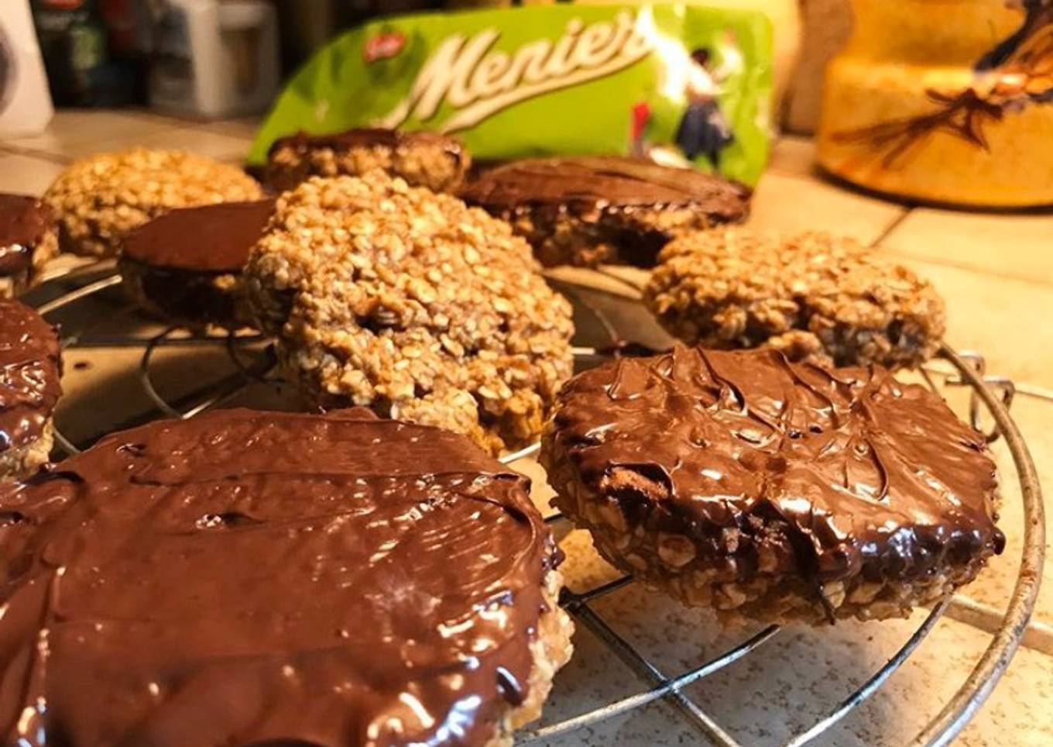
Input: Compute the depth of the green chocolate packaging in camera coordinates. I need it in millimeters. No need to be exact.
Output: 508
Input: Need depth of the plain oat cookie at (409, 307) from the camera. I need it in millimeters. No need to be exact.
Output: 320
Input: 580 mm: is the wire cooling rack at (578, 604) farther than that from the camera?
Output: No.
Input: I'm trying to figure out if the spot at pixel (346, 105) or the cookie with chocolate glaze at (774, 485) is closer to the camera. Which?
Output: cookie with chocolate glaze at (774, 485)
Input: How far does the spot at pixel (830, 474) lie from the point of view of this shot? I need it in millimeters. No need to be exact.
Output: 282
Input: How far off is the spot at pixel (142, 593) from whoever took this picture? I need it in millimeters. No need to be exact.
Output: 246
Input: Distance of the spot at pixel (955, 547) from the lens? I need it in millimeters. No need to be exact.
Output: 276
